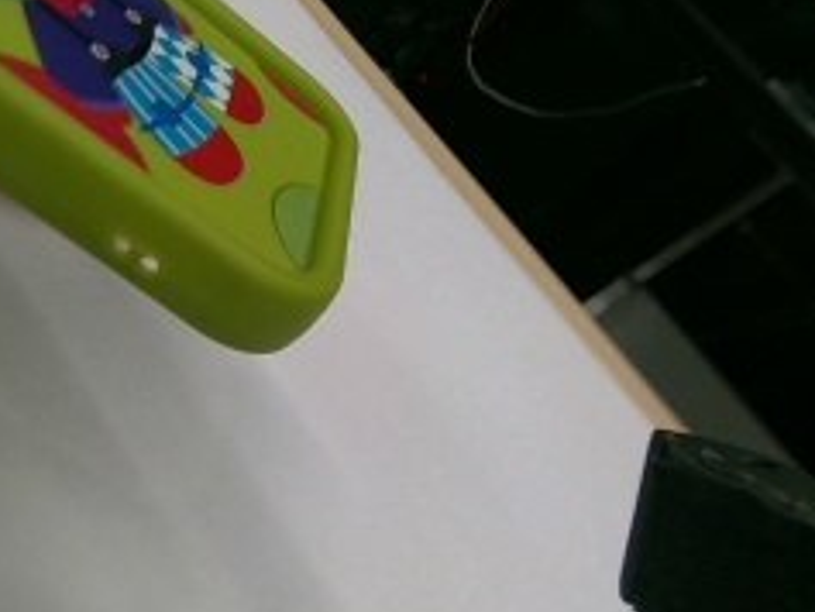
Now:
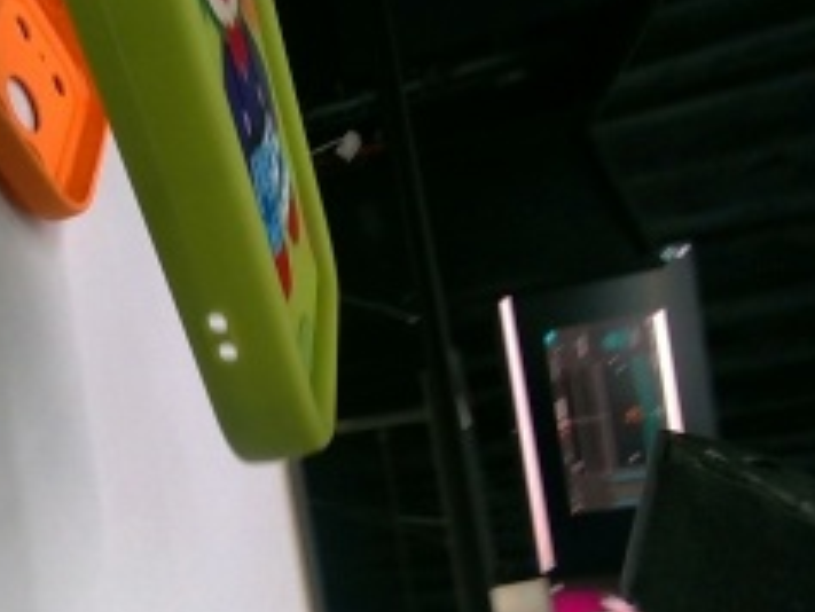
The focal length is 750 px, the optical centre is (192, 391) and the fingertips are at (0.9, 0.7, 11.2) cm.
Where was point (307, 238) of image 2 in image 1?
[292, 108]
